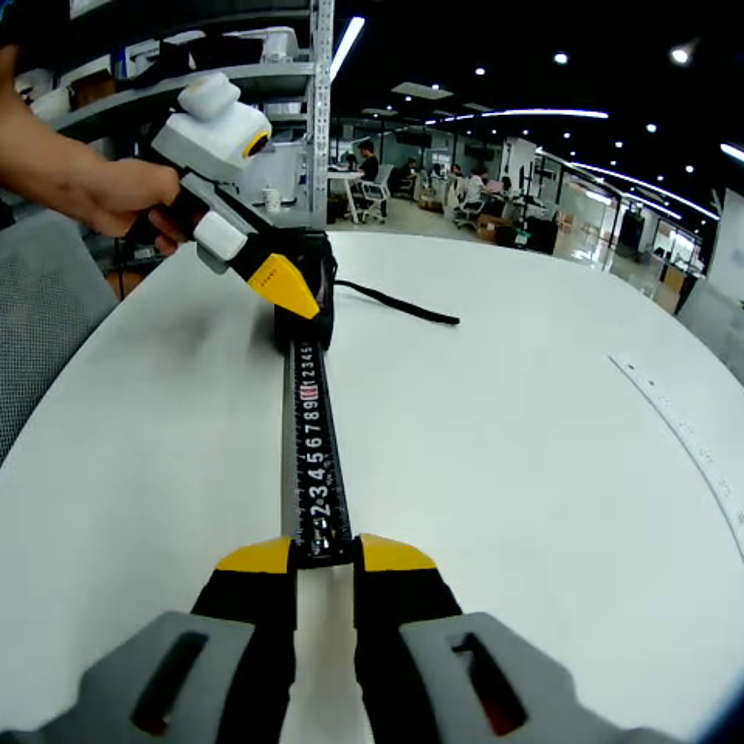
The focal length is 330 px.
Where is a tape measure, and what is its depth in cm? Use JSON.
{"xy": [321, 523], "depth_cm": 12.5}
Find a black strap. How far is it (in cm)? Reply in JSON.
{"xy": [377, 295], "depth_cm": 32.6}
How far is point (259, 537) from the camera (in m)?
0.136
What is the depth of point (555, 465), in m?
0.166
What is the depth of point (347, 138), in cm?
469.9
